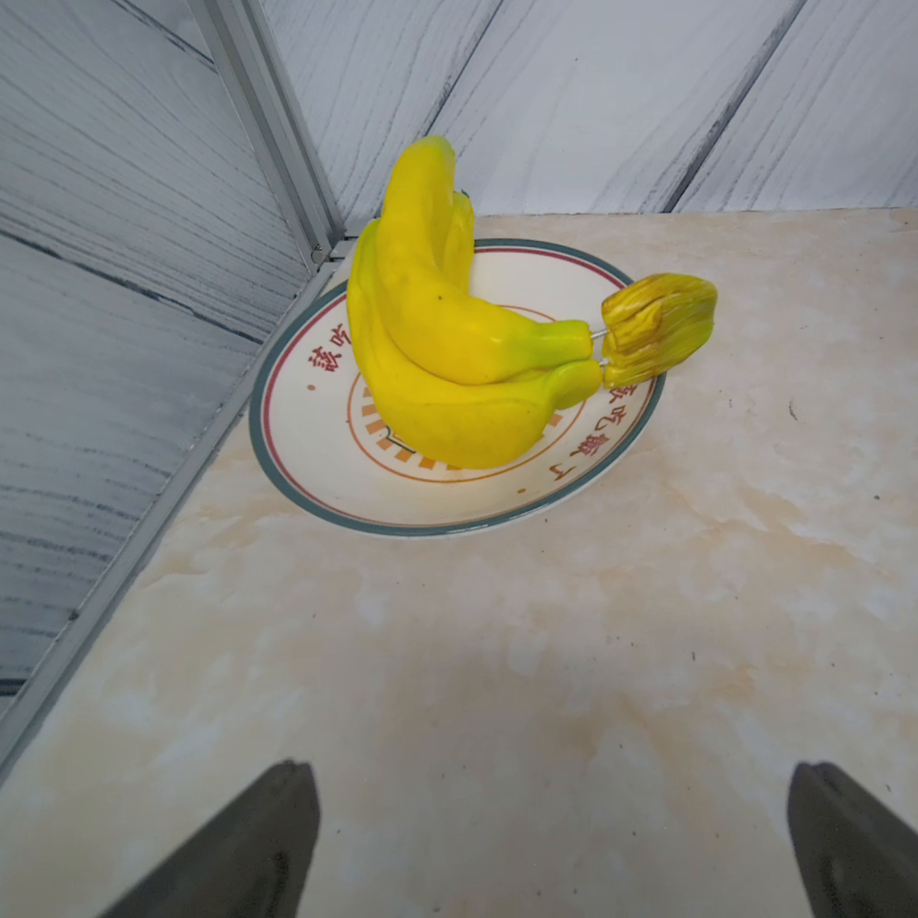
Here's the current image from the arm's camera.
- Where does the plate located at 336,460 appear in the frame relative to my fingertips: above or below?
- Above.
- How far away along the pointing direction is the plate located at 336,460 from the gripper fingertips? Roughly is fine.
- About 15 cm.
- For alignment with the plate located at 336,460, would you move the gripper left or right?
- Left.
